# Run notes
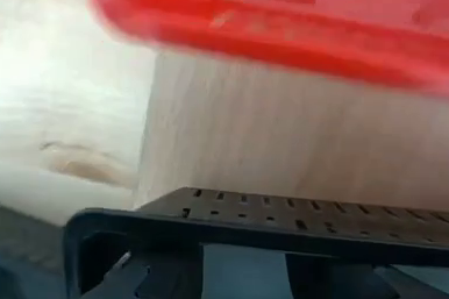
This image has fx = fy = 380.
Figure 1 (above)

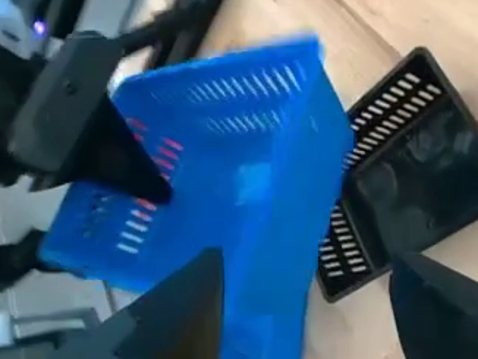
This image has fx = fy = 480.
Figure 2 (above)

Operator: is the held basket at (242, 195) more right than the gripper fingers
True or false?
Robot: False
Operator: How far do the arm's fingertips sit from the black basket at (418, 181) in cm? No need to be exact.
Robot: I estimate 27 cm.
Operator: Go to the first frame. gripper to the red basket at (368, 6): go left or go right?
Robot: right
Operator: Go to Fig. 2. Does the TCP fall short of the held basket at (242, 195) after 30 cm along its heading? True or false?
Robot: False
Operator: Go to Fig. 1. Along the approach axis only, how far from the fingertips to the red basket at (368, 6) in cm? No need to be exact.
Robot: 6 cm ahead.
